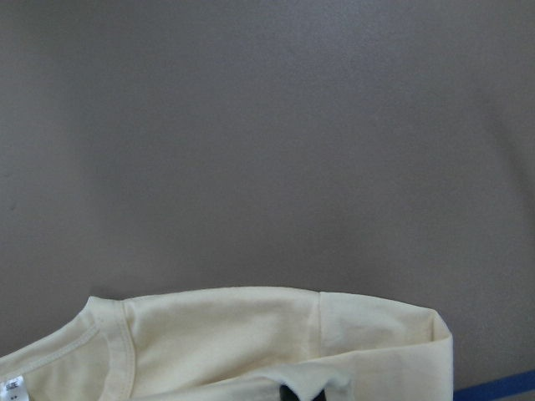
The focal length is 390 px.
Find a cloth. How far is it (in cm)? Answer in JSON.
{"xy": [232, 342], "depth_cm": 22.1}
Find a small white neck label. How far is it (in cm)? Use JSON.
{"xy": [10, 386], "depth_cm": 24.8}
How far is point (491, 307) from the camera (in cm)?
20.0
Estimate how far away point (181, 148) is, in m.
0.227
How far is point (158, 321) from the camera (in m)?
0.229
